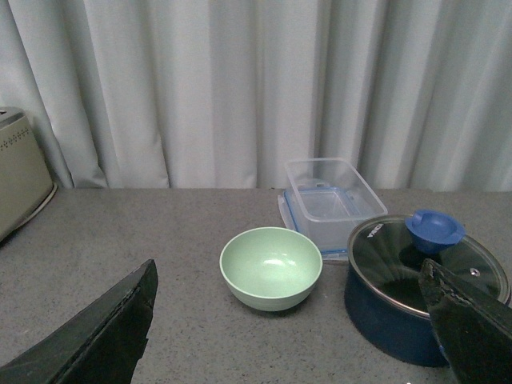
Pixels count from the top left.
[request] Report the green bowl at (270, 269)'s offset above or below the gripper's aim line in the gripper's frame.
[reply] 25.9 centimetres down
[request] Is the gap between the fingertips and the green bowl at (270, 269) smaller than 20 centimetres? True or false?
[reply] false
